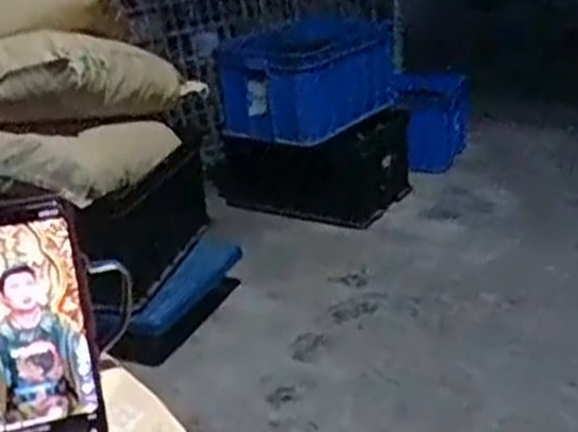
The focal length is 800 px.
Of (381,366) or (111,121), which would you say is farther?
(381,366)

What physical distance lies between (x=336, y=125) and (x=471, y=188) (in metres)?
0.620

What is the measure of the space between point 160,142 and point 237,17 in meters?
0.587

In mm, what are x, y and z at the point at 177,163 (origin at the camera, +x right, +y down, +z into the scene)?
(-254, -119, 1825)

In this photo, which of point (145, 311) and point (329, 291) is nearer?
point (145, 311)

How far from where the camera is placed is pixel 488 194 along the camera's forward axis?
2469 mm

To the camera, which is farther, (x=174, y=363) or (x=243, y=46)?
(x=243, y=46)

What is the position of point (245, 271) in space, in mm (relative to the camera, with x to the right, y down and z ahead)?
(-108, 138, 2008)

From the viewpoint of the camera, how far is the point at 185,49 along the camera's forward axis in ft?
7.297

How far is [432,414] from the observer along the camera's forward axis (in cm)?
175.5

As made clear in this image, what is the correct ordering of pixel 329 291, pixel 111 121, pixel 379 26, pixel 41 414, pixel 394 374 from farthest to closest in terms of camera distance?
pixel 379 26, pixel 329 291, pixel 394 374, pixel 111 121, pixel 41 414

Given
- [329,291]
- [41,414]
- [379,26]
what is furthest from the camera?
[379,26]

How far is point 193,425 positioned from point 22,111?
2.447 ft

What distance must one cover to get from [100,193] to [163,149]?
0.713 ft

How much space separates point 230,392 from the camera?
1.749 m

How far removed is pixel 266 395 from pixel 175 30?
105.1 centimetres

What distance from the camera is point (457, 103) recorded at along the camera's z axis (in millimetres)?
2235

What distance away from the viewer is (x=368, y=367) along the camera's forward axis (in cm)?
183.0

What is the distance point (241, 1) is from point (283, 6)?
124mm

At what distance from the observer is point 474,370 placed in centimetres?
192.6

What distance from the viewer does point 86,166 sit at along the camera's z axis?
159.3 cm

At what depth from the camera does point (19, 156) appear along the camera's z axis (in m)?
1.559

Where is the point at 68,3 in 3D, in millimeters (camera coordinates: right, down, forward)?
(-443, -427, 1589)
